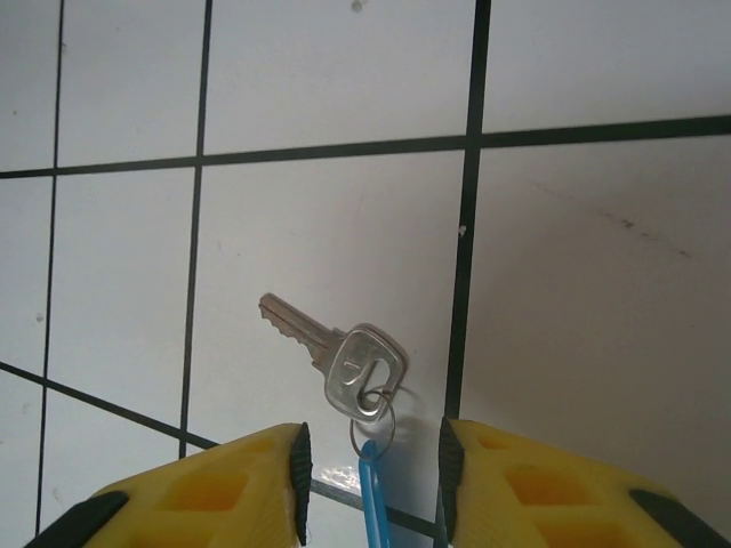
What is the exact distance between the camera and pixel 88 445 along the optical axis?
0.195 metres

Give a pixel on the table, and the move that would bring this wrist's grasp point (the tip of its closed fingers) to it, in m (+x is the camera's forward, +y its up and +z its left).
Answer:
[114, 91], offset (0.094, 0.112, 0.107)

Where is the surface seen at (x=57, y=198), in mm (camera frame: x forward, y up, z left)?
(208, 38, 143)

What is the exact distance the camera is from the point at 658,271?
9.2cm

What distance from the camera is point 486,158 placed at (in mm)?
110

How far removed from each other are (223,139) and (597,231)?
121 millimetres

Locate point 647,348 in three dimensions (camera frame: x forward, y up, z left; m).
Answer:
(0.093, -0.015, -0.059)

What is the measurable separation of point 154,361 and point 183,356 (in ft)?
0.055

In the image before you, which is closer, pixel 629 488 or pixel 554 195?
pixel 629 488

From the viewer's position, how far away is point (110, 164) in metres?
0.188

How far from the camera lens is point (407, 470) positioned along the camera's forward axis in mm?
120

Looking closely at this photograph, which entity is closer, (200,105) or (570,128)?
(570,128)

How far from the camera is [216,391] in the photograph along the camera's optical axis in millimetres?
156

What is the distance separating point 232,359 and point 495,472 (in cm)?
10.6

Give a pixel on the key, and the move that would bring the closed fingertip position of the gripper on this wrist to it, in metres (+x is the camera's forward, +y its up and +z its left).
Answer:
(343,356), offset (0.036, 0.012, 0.008)

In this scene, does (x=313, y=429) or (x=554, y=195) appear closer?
(x=554, y=195)

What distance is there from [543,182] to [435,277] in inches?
1.35

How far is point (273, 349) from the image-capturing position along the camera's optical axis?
0.143 m

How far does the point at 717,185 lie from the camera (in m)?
0.088
